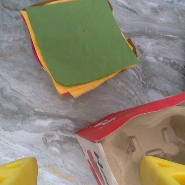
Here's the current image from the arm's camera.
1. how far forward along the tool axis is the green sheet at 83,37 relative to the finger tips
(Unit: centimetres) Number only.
33.5
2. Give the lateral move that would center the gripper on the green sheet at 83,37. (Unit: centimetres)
1.0 left
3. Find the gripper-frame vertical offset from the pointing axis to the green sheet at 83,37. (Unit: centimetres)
3.9 up
